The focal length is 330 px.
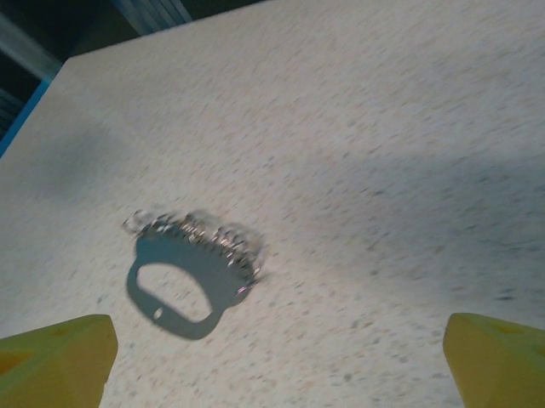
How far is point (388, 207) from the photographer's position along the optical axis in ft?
0.787

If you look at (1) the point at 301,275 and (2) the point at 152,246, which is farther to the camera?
(2) the point at 152,246

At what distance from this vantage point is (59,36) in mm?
654

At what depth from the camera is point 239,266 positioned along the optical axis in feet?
0.899

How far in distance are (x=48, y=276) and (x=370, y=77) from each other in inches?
16.27

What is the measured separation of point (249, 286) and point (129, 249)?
0.157 m

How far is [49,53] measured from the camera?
0.712m

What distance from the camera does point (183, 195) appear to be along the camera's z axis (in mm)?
344

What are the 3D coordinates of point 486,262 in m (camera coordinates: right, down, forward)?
(0.127, 0.033, 0.197)

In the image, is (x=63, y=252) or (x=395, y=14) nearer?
(x=395, y=14)

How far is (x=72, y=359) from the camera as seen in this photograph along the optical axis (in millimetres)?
77

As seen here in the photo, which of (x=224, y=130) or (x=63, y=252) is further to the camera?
(x=63, y=252)

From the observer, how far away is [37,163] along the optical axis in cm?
53.8

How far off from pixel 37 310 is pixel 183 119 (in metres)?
0.273

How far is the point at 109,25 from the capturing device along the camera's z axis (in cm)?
58.1

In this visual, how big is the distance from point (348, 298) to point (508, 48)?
228 millimetres

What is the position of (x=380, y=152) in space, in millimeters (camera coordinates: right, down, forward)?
(84, -43, 263)
